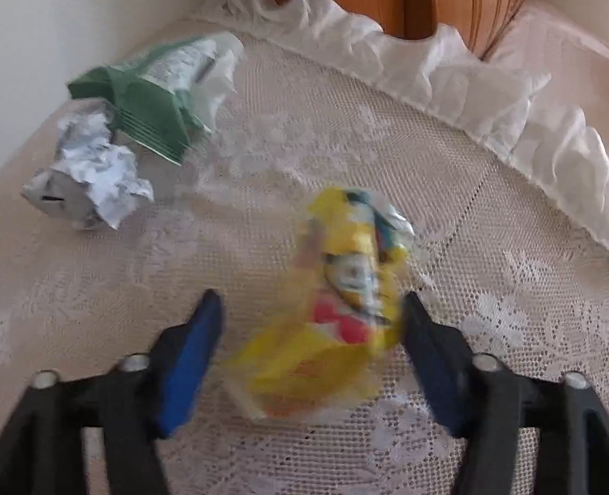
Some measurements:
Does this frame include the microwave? no
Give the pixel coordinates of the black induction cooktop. not in frame
The crumpled paper ball: more than 7.3 cm from the lens or not? yes
Please tell me the depth of the spot at pixel (108, 222) as seen from the camera. Answer in centimeters. 12.5 cm
Where in the image do you see a yellow cartoon snack wrapper, and how far from the camera (in centimeters)? (342, 305), 9.2 cm
